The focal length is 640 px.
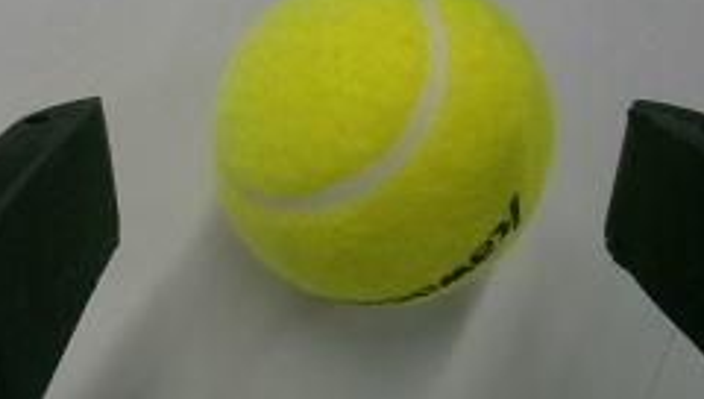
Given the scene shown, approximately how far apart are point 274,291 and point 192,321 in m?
0.020

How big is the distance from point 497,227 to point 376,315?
1.99 inches

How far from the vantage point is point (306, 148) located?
0.102 meters

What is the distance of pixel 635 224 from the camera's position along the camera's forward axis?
0.310ft

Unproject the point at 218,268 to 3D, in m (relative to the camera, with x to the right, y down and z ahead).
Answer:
(-0.031, 0.016, 0.147)

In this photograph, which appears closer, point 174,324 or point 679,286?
point 679,286

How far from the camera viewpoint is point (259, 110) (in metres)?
0.106

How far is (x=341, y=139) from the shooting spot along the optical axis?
0.328 feet

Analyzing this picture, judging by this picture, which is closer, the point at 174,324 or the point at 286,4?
the point at 286,4

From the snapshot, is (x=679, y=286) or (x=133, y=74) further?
(x=133, y=74)

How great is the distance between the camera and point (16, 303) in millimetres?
73

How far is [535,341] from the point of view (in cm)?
15.9

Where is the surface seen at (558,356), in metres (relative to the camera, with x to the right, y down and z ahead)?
(0.050, 0.038, 0.159)

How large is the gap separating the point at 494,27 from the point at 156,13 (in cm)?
9.9

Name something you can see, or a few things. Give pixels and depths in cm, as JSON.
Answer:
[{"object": "fuzzy yellow-green tennis ball", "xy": [382, 133], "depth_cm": 9.9}]

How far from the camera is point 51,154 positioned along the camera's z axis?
8.1 centimetres

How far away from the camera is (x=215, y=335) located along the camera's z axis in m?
0.141

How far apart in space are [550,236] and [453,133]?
3.20 inches
